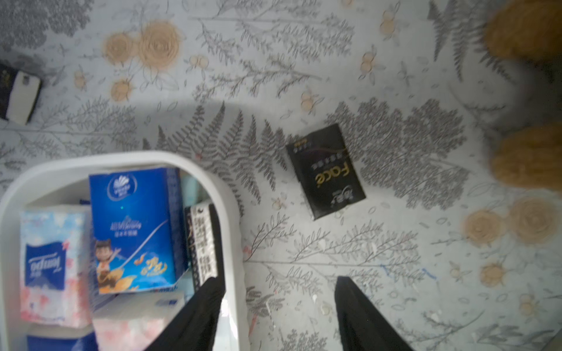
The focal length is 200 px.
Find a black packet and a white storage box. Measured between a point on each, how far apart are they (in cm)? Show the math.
Black packet: at (319, 155), depth ≈ 15.6 cm
White storage box: at (53, 183), depth ≈ 14.2 cm
Gap in the image plane ≈ 19.6 cm
Depth gap = 15.6 − 14.2 = 1.4 cm
Distance = √(gap in the image plane² + depth gap²) = √(19.6² + 1.4²) = 19.6 cm
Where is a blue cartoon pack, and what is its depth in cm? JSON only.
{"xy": [137, 213], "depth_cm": 12.6}
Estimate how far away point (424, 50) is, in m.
0.17
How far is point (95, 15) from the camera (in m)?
0.19
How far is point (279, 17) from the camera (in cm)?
18.0
